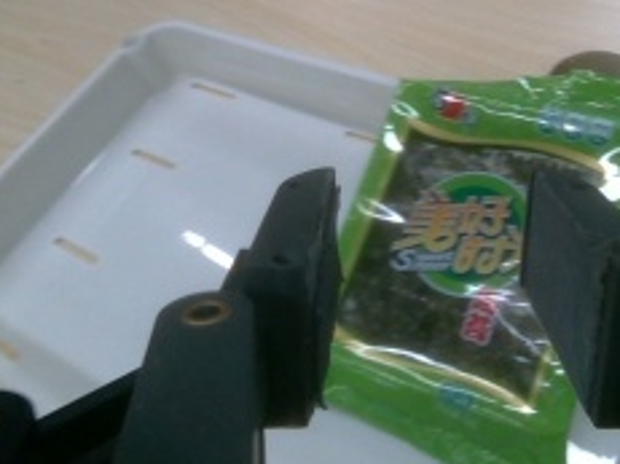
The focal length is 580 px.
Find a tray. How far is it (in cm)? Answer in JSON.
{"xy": [76, 256], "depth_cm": 30.1}
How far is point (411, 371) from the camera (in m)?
0.218
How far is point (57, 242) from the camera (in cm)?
30.9
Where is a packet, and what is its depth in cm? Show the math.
Pixel: (481, 266)
Opposite edges: (424, 450), (539, 78)
Size in pixels = sqrt((539 - 424)^2 + (450 - 78)^2) = 389 px
Real size ≈ 15.4 cm
Depth = focal length * real size / size in pixels = 580 * 15.4 / 389 = 23.0 cm
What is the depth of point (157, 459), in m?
0.047
